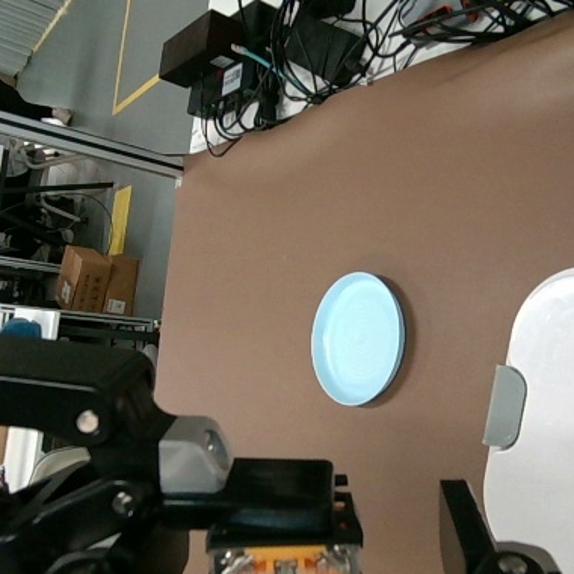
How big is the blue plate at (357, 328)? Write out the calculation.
Physical span ≈ 18.2 cm
Edges: (357, 272), (357, 404)
Span in the image = 404 - 272 = 132 px
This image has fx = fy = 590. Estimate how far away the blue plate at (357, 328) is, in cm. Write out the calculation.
Depth = focal length * physical span / span in the image = 590 * 18.2 / 132 = 81.3 cm
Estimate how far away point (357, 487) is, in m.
0.80
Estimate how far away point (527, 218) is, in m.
0.65
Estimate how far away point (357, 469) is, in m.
0.80
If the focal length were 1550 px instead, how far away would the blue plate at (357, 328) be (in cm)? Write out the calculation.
Depth = focal length * physical span / span in the image = 1550 * 18.2 / 132 = 213.7 cm
